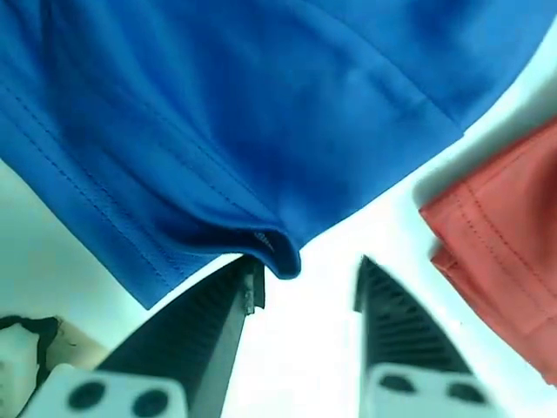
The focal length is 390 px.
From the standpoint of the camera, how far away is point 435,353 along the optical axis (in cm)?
8.7

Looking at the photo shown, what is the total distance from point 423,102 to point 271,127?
52 mm

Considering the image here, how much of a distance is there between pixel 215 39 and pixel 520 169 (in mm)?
113

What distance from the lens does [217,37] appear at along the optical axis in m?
0.126

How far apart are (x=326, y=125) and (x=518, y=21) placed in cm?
7.1

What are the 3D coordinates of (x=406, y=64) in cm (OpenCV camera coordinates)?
(4.0, -4.9, 13.2)

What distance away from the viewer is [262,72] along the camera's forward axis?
0.431ft

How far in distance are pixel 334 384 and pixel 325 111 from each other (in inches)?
4.61

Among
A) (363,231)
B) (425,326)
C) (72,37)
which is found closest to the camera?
(425,326)

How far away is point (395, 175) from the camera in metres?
0.142

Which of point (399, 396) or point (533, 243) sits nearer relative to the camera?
point (399, 396)

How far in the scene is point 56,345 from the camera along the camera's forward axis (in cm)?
15.4

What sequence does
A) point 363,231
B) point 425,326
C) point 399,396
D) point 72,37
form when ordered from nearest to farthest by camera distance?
point 399,396, point 425,326, point 72,37, point 363,231

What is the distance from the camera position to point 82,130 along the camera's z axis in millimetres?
125

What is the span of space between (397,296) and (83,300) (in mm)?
115

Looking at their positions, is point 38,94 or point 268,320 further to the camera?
point 268,320

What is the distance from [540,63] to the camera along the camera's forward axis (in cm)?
13.8

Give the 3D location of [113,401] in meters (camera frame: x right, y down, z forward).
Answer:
(-0.031, 0.034, 0.070)

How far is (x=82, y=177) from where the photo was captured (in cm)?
12.9

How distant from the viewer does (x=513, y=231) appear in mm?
141

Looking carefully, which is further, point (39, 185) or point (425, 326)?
point (39, 185)

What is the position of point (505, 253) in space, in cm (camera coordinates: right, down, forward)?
(7.9, 1.6, 14.3)

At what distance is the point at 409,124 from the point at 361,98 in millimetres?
19
